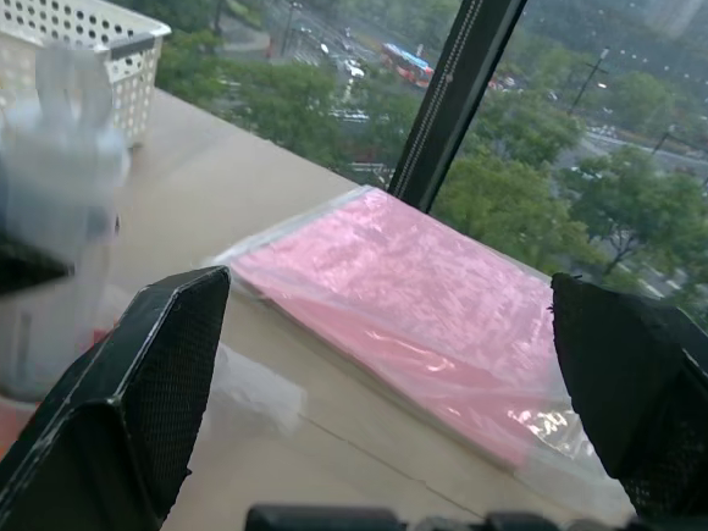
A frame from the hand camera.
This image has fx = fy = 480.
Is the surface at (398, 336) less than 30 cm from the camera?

no

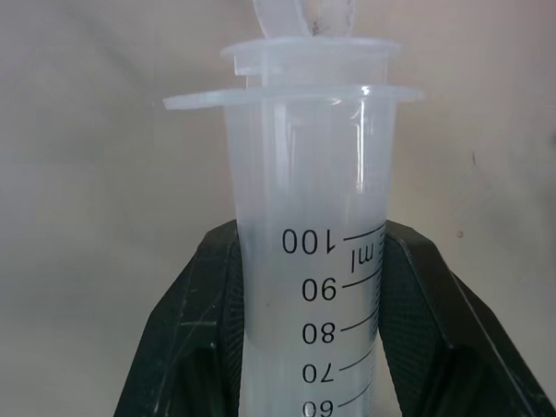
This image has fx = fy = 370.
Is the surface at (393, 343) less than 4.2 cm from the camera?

no

